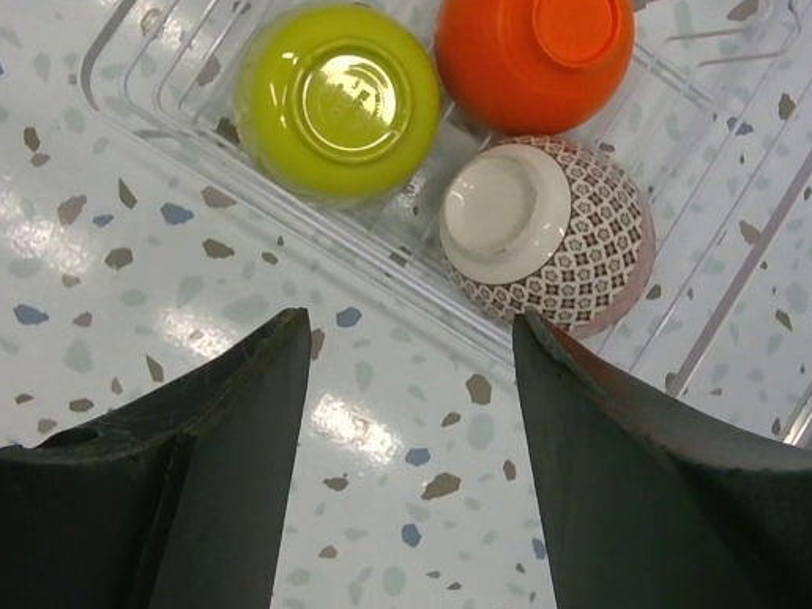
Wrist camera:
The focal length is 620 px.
Is the gripper lined up with the lime green bowl at <336, 93> to within 27 mm? Write 1 for yes and 0 for no.
Answer: 0
How far is the patterned bowl at <547, 227> beyond where the jaws currently end, along the gripper axis? Use a full sentence.
Answer: Counting only the direction the gripper points, the patterned bowl at <547, 227> is ahead of the jaw tips by 114 mm.
sideways offset the patterned bowl at <547, 227> vs gripper
Use a full sentence.
Answer: To be in line with the patterned bowl at <547, 227>, the fingertips should slide 65 mm to the right.
What's the lateral misalignment of the orange bowl at <533, 49> relative to the jaws? Use a full sentence.
Answer: The TCP must translate sideways to align with the orange bowl at <533, 49>, by 61 mm to the right.
